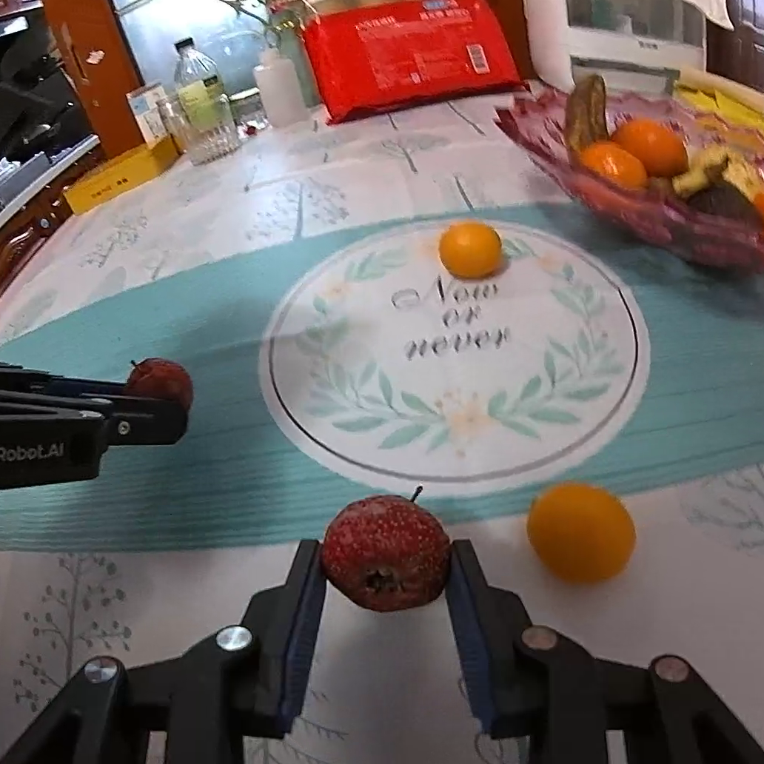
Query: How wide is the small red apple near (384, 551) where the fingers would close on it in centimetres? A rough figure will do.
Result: Around 3 cm.
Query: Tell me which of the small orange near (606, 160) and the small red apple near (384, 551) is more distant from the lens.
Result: The small orange.
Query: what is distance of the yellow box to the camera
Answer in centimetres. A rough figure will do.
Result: Around 52 cm.
